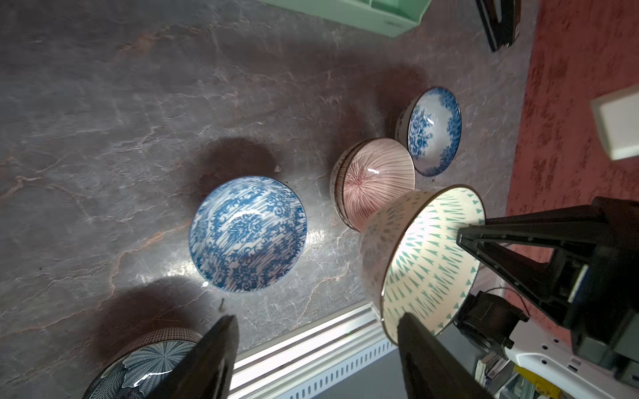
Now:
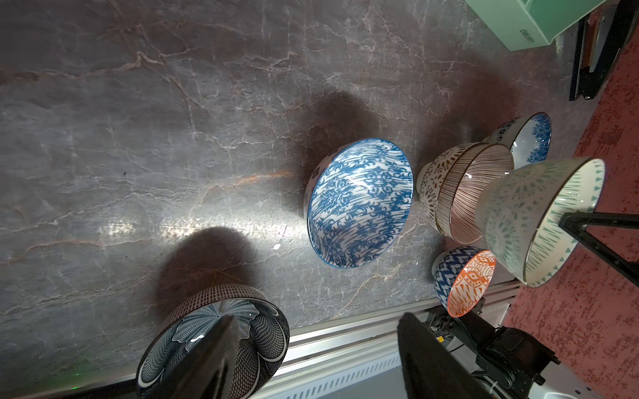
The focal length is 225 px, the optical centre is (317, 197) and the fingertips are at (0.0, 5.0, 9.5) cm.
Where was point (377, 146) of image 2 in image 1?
[250, 180]
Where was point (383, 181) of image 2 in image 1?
[282, 202]
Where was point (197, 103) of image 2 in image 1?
[83, 196]
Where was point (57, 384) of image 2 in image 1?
out of view
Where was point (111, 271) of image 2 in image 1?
[57, 344]
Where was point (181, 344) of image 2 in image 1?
[133, 388]
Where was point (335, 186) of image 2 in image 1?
[241, 218]
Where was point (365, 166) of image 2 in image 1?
[262, 194]
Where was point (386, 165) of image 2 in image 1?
[274, 190]
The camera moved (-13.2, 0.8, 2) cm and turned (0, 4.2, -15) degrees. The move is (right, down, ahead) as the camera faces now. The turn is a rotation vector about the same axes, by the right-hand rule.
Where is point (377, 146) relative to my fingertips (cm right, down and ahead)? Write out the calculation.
Same point in image 1: (250, 180)
Lens distortion: small
Without the rotation = (250, 180) rotated by (0, -4.2, 15) degrees = (239, 160)
Shift in x = 239 − 377 = -138 px
Pixels from centre = 239 − 317 = -78 px
Depth = (focal length × move right − pixels from centre × move ahead) / shift = (225 × (-13.2) − (-78) × 2) / (-138) = (-2970 − (-156)) / (-138) = -2814 / (-138) = 20.4 cm
Right of the camera ≈ 5.5 cm
Down from the camera ≈ -4.4 cm
From the fingertips = (right, down, depth) − fingertips = (5.5, -4.4, 20.4) − (0.0, 5.0, 9.5) = (5.5, -9.4, 10.9) cm
Between the fingers? no
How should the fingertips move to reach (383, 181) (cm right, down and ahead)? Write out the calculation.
Same point in image 1: (282, 202)
Lens distortion: small
Without the rotation = (282, 202) rotated by (0, -4.2, 15) degrees = (265, 191)
Shift in x = 265 − 383 = -118 px
Pixels from centre = 265 − 317 = -52 px
Depth = (focal length × move right − pixels from centre × move ahead) / shift = (225 × (-13.2) − (-52) × 2) / (-118) = (-2970 − (-104)) / (-118) = -2866 / (-118) = 24.3 cm
Right of the camera = (x − centre x) × depth / focal length = (383 − 317) × 24.3 / 225 = 7.1 cm
Down from the camera = (y − centre y) × depth / focal length = (181 − 197) × 24.3 / 225 = -1.7 cm
From the fingertips = (right, down, depth) − fingertips = (7.1, -1.7, 24.3) − (0.0, 5.0, 9.5) = (7.1, -6.7, 14.8) cm
Between the fingers? no
